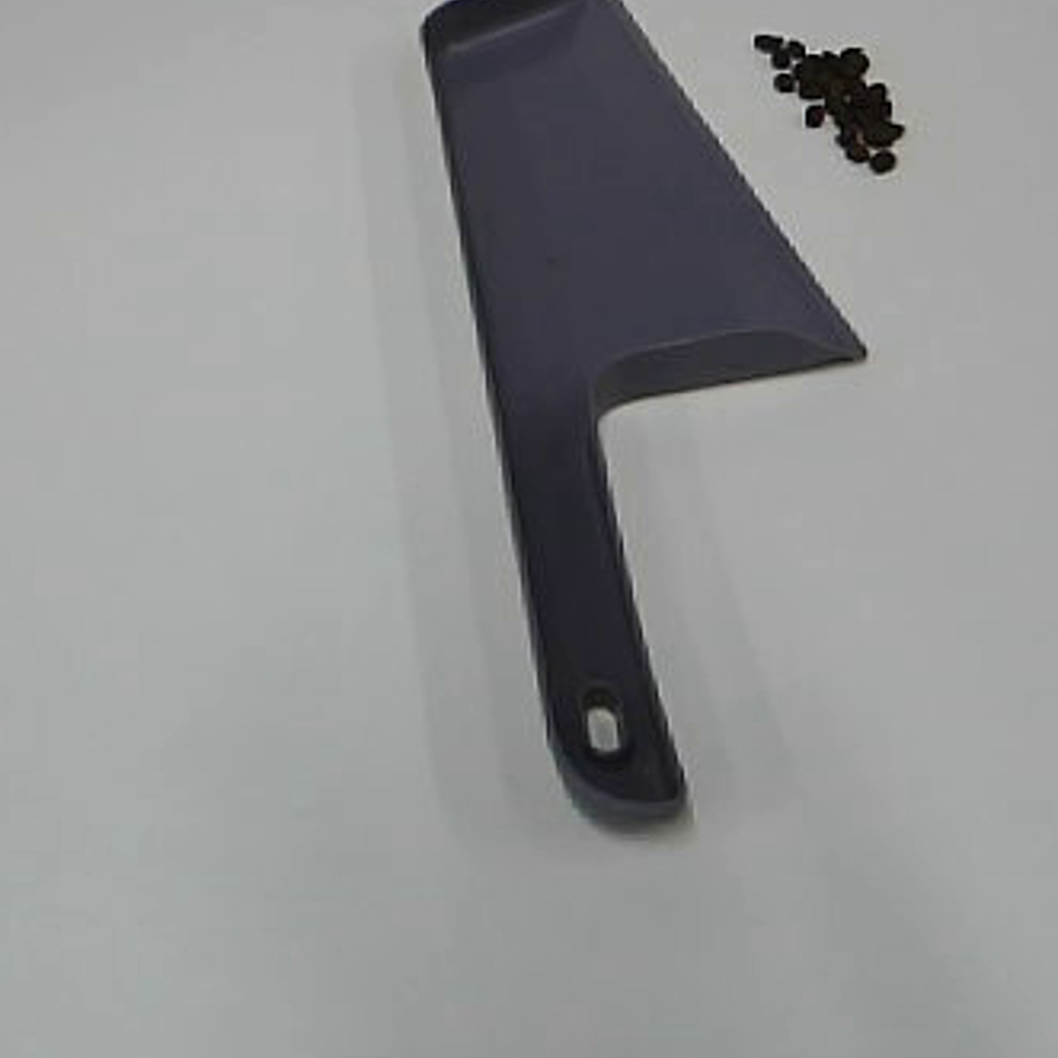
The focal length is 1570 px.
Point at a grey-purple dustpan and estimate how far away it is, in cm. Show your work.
Pixel: (612, 279)
Opposite edges: (493, 418), (864, 351)
Apparent size = sqrt((864 - 493)**2 + (418 - 351)**2) = 377 px
Physical size ~ 11.9 cm
Distance = focal length * physical size / apparent size = 1570 * 11.9 / 377 = 49.6 cm
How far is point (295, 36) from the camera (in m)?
0.630
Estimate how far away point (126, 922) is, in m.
0.393
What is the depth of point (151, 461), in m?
0.491
